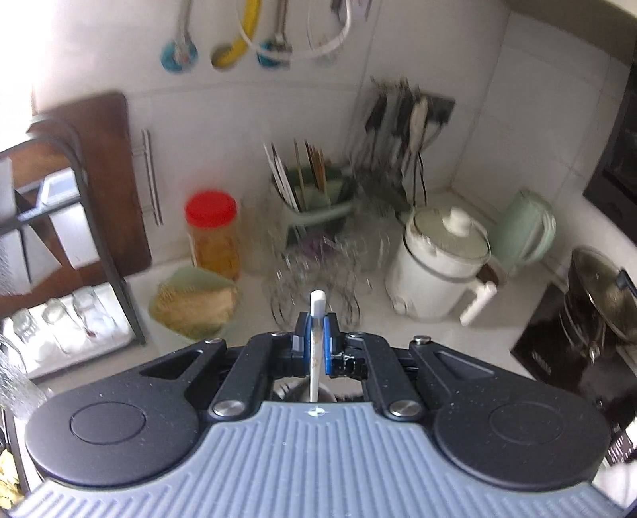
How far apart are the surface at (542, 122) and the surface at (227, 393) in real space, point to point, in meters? 1.113 m.
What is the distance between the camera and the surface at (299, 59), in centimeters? 45.1 cm.
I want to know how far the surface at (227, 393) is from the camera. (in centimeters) 6.3 cm.
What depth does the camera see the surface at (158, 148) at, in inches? 16.0 in.
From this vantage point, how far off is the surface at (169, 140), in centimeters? 41.2 cm.
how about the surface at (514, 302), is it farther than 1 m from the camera No.
